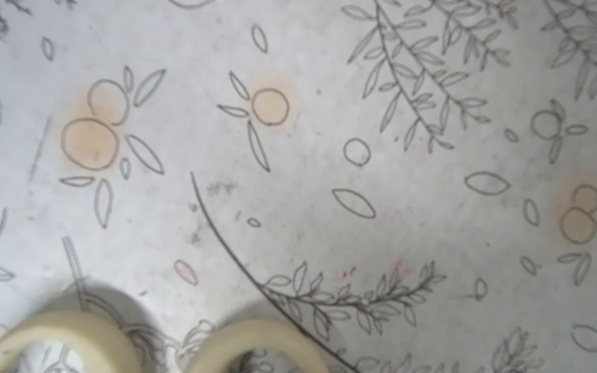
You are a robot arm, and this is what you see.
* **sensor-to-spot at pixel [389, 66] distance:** 3.6 inches.
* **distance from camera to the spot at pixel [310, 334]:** 3.7 inches.
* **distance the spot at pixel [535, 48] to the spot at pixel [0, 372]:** 5.7 inches.
